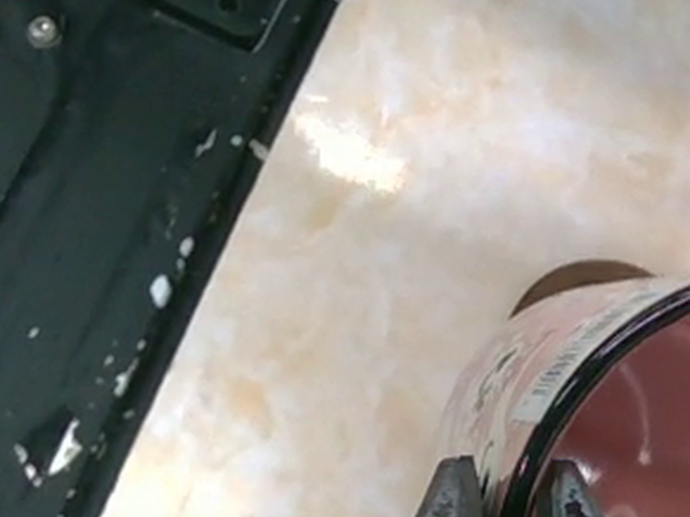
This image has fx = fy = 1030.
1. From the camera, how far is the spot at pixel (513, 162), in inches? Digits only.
16.4
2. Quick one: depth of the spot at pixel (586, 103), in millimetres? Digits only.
432
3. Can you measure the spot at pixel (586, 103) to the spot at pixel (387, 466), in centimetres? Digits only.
17.6
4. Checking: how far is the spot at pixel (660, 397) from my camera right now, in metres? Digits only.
0.198
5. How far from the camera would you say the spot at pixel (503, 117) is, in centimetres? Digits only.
42.2
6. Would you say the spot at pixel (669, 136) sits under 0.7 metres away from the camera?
yes
